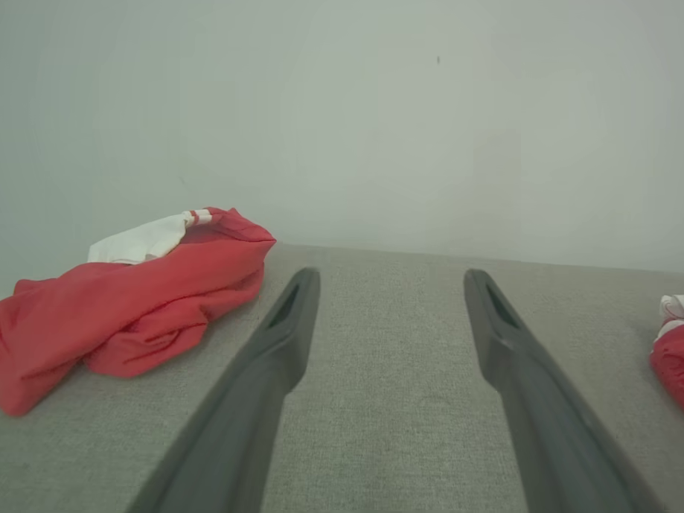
Distance, the surface at <464, 182> to the surface at <598, 362>, in inches? Number only.

15.1

Distance, the surface at <14, 269> to the surface at <658, 479>, in inches? Number only.

39.6

Distance, the surface at <412, 373> to the surface at <209, 13>, in inches? Number only.

22.3

Depth check: which is nearer the camera, the surface at <14, 269> or the surface at <598, 362>?

surface at <598, 362>

I'm checking: the surface at <464, 182> further than 30 inches from the camera?

No

depth of the surface at <552, 228>
[inches] Number only.

24.3

Could you figure out which of the surface at <209, 13> and the surface at <412, 373> is farther away?

surface at <209, 13>

I want to know how far the surface at <658, 479> is from the camera. [inches] Number only.

7.7

